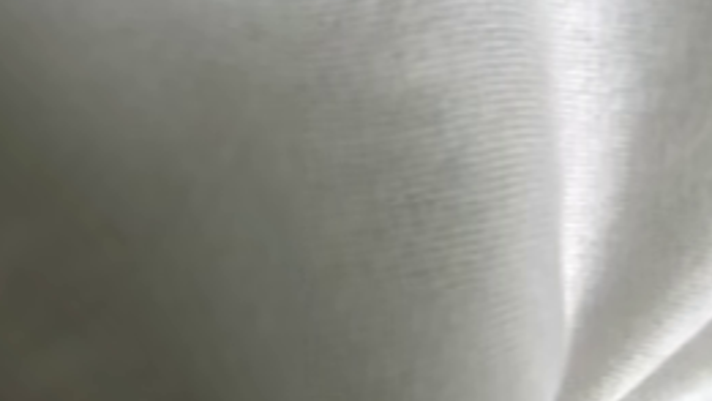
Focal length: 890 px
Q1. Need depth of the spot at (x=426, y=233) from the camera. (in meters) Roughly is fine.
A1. It's roughly 0.10 meters from the lens.

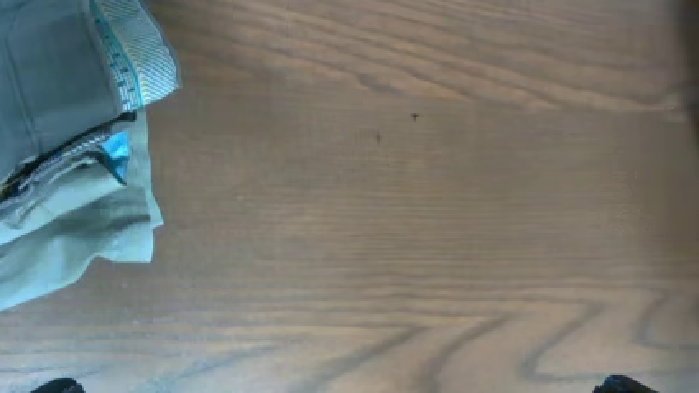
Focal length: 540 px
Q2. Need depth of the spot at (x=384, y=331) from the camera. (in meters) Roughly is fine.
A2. It's roughly 0.39 meters from the lens.

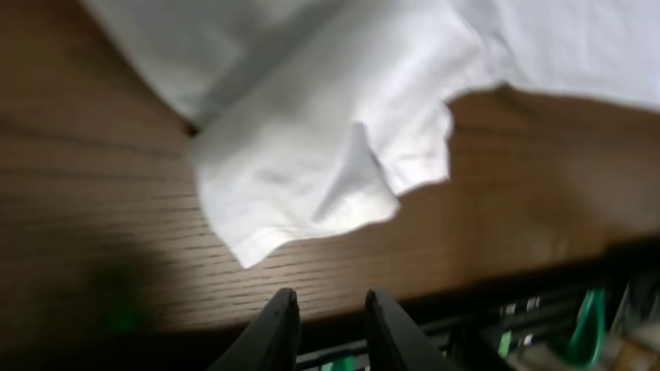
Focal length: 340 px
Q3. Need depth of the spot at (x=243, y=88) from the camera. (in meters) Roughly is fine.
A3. It's roughly 0.16 meters from the lens.

